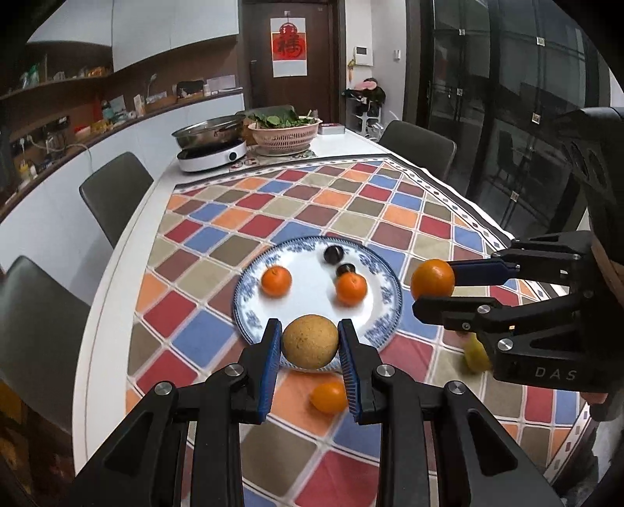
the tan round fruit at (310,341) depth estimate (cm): 10.2
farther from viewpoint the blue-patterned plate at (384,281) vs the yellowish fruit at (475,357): blue-patterned plate
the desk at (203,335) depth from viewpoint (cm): 27.3
